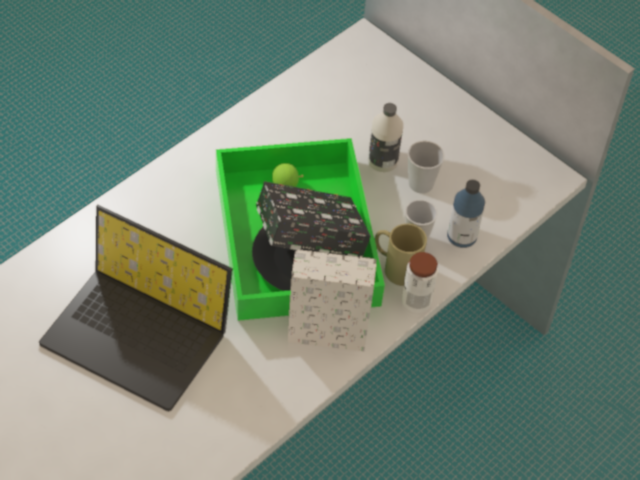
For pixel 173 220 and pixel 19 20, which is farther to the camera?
pixel 19 20

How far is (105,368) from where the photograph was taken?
110.04 inches

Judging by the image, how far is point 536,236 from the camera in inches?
136.22

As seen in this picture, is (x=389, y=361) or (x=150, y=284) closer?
(x=150, y=284)

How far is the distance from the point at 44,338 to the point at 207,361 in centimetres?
32.8

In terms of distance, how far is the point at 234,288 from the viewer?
289.0 cm

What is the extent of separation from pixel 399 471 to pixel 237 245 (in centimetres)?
77.6

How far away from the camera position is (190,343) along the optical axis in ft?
9.316

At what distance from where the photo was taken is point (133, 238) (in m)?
2.808

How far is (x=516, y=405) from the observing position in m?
3.549

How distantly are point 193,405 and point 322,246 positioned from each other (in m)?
0.413

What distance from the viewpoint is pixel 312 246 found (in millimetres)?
2867

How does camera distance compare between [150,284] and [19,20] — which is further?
[19,20]

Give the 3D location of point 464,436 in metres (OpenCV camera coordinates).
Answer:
(0.355, 0.483, 3.487)

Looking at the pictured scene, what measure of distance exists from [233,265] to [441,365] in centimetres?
91.1

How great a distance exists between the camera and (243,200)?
3.081m

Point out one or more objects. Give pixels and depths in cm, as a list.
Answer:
- jar [420, 282]: 283.8 cm
- mug [401, 250]: 299.3 cm

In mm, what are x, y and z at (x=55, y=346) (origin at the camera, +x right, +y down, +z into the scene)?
(-525, 212, 2820)
